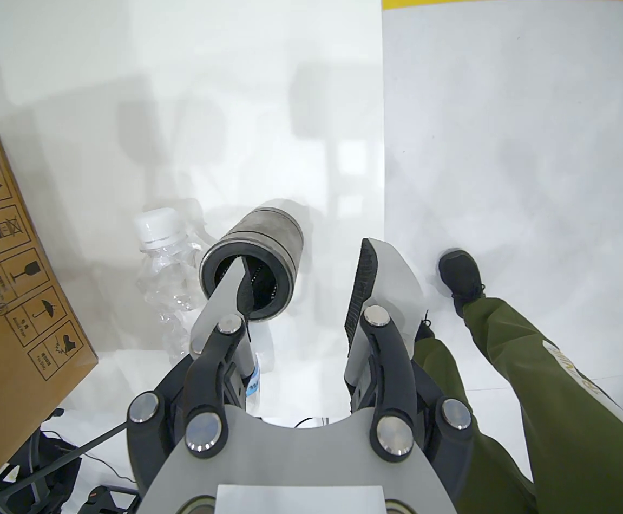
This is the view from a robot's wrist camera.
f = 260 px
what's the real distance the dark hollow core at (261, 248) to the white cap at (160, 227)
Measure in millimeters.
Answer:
89mm
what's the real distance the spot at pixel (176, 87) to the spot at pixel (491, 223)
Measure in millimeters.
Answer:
875mm
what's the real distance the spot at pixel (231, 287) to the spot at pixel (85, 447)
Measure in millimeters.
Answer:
1427mm
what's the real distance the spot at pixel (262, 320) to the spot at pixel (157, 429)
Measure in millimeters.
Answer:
79mm
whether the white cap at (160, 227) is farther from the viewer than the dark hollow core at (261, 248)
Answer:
yes
